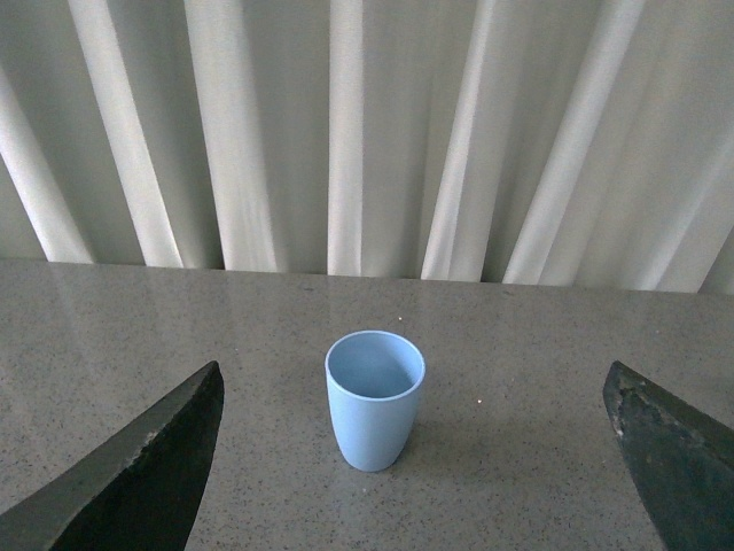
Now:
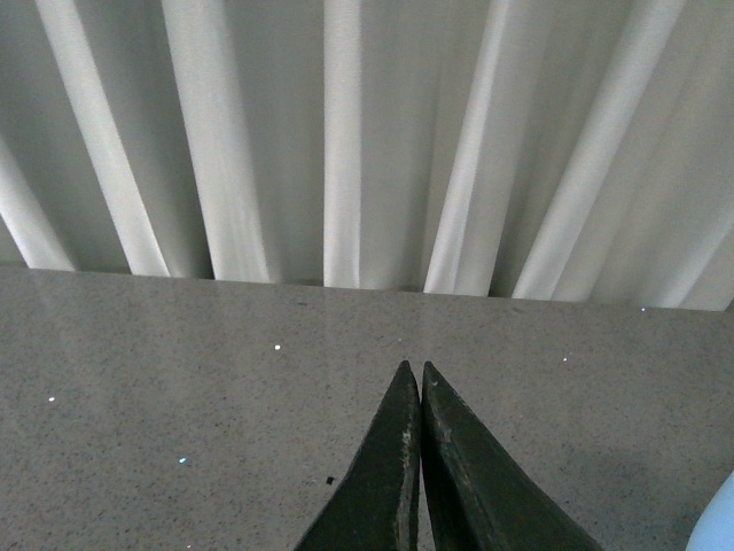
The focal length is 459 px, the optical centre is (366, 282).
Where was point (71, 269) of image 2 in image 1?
[90, 262]
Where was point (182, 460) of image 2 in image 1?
hidden
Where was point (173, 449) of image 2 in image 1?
hidden
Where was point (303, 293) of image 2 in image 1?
[308, 280]
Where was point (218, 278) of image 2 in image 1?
[229, 268]
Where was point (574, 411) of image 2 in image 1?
[560, 375]
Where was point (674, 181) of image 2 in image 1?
[645, 171]
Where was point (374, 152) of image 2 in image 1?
[375, 146]
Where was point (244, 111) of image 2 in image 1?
[258, 110]
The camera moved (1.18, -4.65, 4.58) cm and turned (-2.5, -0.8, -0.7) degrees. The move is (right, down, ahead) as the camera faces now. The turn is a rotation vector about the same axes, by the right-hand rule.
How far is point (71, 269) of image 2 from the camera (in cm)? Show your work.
Match in image 1: (90, 262)
Lens distortion: small
With the camera's turn undone = (90, 262) rotated by (2.5, 0.8, 0.7) degrees = (98, 239)
Disparity in y = 239 - 269 = -30 px
Pixels from centre = 239 - 282 = -43 px
Depth = (focal length * move down - pixels from centre * move ahead) / disparity = (459 * (-4.65) - (-43) * 4.58) / (-30) = (-2134.35 - (-196.94)) / (-30) = -1937.41 / (-30) = 64.6 cm
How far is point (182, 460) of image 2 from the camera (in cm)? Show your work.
Match in image 1: hidden, so can't triangulate
Depth by eye: about 39.9 cm
